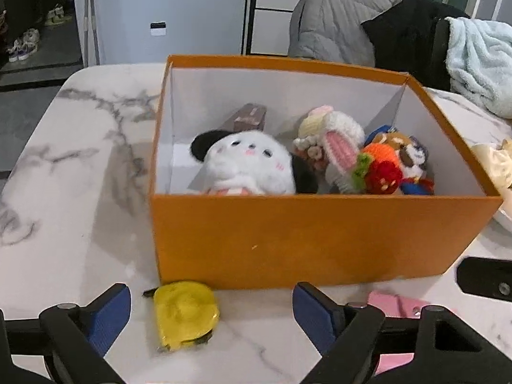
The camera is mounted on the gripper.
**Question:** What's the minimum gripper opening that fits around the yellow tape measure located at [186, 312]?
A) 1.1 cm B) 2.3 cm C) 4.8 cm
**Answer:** C) 4.8 cm

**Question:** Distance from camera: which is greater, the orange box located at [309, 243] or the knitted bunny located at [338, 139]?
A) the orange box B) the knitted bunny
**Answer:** B) the knitted bunny

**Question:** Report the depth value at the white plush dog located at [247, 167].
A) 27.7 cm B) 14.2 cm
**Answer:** A) 27.7 cm

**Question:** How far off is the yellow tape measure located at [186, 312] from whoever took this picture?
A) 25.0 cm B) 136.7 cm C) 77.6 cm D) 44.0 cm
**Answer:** A) 25.0 cm

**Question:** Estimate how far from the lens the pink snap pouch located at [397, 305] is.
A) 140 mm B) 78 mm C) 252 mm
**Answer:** C) 252 mm

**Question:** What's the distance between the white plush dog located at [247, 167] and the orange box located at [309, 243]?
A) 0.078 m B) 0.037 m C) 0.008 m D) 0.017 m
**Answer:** A) 0.078 m

